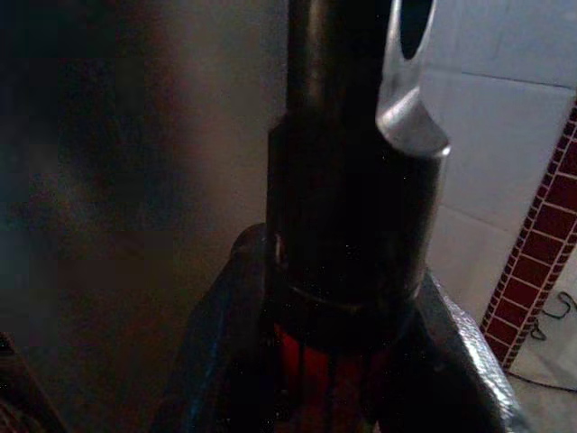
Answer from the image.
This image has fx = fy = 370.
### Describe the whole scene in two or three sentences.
A dark, cylindrical object with a shiny, curved metallic edge near its top fills the middle of a dim, blurry view, with something red showing beneath it. Pale wall tiles and a strip of dark red tiles are on the right, with a thin dark cord near the floor. The left side is mostly a murky, greyish surface.

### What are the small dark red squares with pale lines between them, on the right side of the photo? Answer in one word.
Tiles

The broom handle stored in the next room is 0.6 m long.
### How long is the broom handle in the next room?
0.6 m

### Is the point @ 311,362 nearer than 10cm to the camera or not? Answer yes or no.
yes

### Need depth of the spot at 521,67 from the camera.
approx. 49.9cm

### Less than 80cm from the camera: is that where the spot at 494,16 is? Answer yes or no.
yes

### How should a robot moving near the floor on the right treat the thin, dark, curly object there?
Steer around it so that it doesn't snag or get pulled.

